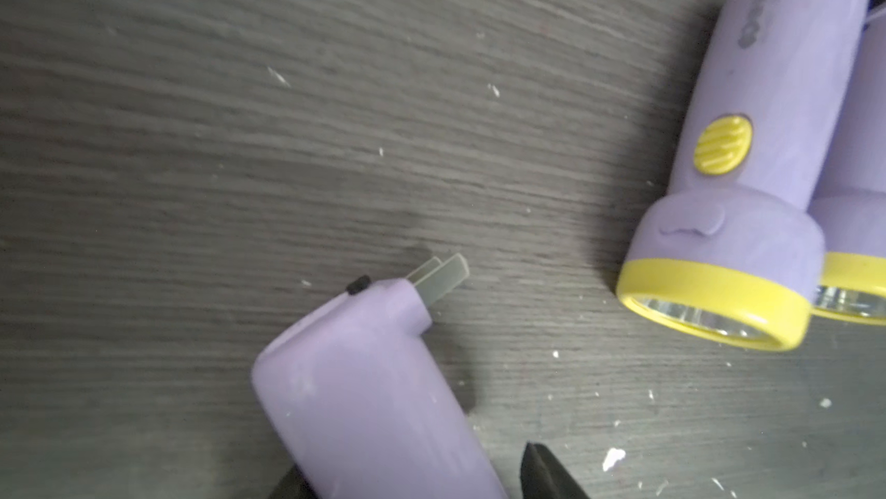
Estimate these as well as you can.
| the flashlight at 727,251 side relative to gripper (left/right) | right |
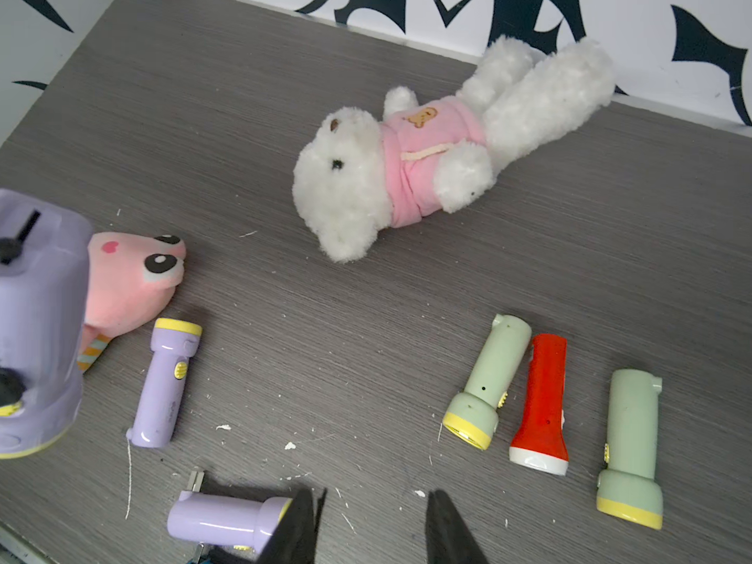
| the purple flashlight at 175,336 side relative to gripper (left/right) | left |
